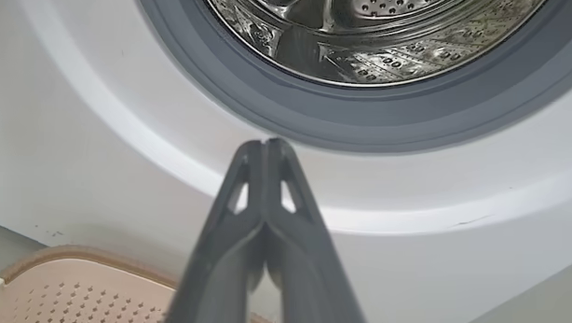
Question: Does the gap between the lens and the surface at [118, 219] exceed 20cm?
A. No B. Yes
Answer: B

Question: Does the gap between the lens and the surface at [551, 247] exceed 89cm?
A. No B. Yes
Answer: A

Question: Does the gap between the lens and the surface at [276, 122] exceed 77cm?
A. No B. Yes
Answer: A

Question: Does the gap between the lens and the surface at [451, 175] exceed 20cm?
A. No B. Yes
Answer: B

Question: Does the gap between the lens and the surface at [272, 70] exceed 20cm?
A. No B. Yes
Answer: B

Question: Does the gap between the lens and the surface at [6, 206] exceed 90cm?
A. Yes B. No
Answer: B

